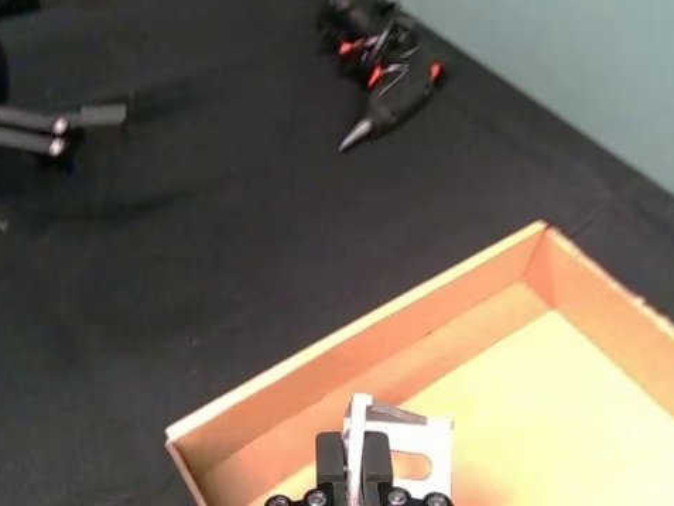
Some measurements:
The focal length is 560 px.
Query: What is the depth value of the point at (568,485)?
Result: 23.6 centimeters
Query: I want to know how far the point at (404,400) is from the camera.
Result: 25.5 centimeters
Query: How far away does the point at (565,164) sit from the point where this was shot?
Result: 37.1 centimeters
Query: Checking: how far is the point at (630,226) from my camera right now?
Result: 33.8 centimeters
